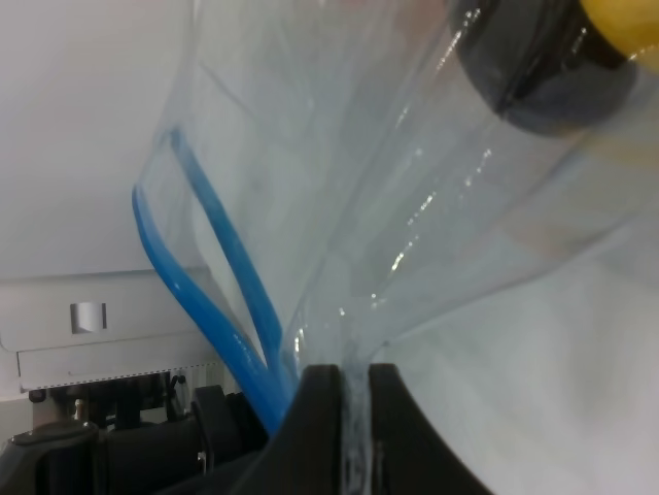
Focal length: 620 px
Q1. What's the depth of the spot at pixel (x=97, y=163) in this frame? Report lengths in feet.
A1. 3ft

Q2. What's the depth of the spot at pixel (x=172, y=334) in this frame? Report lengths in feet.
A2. 6ft

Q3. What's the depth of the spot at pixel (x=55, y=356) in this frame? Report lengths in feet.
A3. 6ft

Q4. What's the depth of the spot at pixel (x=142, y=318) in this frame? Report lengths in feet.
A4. 6ft

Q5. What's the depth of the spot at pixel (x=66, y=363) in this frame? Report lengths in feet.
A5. 6ft

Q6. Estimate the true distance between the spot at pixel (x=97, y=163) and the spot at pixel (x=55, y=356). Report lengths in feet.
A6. 3ft

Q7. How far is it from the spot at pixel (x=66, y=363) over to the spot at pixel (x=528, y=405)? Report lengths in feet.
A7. 6ft

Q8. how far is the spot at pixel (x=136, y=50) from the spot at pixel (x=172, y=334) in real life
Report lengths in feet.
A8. 4ft

